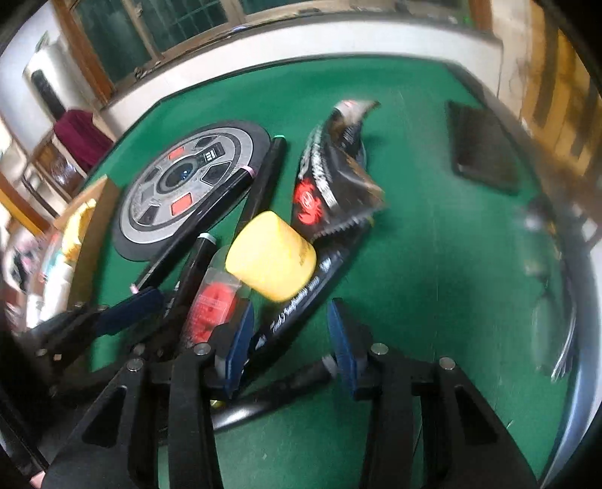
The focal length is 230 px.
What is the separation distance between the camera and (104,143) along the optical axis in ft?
2.62

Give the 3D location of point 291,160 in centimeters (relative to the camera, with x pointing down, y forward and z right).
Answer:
(-8.3, 20.8, 0.2)

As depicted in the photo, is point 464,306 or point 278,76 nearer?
point 464,306

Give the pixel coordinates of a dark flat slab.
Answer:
(482, 147)

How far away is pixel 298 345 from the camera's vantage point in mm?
124

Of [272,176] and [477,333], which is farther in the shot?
[272,176]

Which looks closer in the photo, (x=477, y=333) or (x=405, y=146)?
(x=477, y=333)

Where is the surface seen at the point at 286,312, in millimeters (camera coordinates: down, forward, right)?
(34, 122, -1)

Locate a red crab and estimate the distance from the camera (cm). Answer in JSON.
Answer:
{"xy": [331, 177], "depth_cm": 11.4}

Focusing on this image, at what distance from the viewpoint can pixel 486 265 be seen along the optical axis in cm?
11.4

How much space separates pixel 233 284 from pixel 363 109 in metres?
0.15

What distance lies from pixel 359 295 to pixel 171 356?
114 millimetres

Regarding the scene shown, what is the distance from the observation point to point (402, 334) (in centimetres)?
11.1

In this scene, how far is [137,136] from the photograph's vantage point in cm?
42.3

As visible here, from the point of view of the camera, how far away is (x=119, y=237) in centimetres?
22.1

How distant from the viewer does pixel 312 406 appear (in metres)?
0.10

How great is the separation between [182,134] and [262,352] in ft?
1.16

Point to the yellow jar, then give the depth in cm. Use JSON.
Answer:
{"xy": [271, 256], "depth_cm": 11.3}

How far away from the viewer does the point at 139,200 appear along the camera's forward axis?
247 mm

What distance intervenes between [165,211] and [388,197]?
0.21 meters
